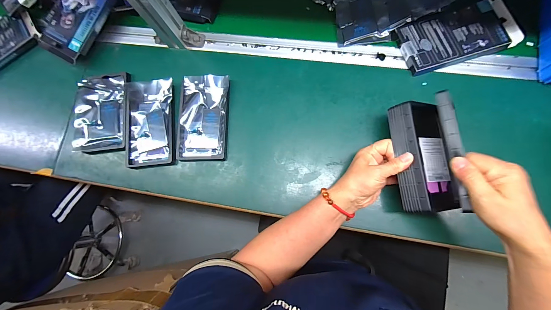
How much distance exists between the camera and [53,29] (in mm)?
497

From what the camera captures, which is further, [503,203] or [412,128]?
[412,128]

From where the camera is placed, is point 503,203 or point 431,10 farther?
point 431,10

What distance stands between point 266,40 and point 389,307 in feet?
1.582

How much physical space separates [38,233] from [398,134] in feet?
3.062

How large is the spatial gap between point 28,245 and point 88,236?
1.635ft

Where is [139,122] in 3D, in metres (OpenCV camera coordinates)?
(-0.267, -0.064, 0.487)

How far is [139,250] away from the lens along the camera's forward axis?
3.782 ft

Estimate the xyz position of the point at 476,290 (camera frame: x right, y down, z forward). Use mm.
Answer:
(400, 270, 493)

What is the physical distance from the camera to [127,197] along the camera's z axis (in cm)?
124.2

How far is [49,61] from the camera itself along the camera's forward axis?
525 mm

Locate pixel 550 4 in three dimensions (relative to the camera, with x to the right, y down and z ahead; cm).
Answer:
(46.5, -25.4, 41.7)

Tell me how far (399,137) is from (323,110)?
14.0cm

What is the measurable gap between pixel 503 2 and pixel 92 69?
805mm

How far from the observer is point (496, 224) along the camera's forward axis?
0.902ft

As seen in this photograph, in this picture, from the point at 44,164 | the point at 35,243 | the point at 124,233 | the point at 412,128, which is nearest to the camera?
the point at 412,128

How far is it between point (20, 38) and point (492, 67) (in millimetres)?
958

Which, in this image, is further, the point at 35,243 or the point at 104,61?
the point at 35,243

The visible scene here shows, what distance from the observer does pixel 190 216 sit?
1142mm

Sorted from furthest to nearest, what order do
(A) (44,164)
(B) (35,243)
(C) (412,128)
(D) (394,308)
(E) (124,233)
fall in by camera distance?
(E) (124,233) > (B) (35,243) > (A) (44,164) > (C) (412,128) > (D) (394,308)

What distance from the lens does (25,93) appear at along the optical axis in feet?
1.721

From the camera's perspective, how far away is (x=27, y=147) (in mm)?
511

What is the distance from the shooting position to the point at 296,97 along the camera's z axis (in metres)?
0.464
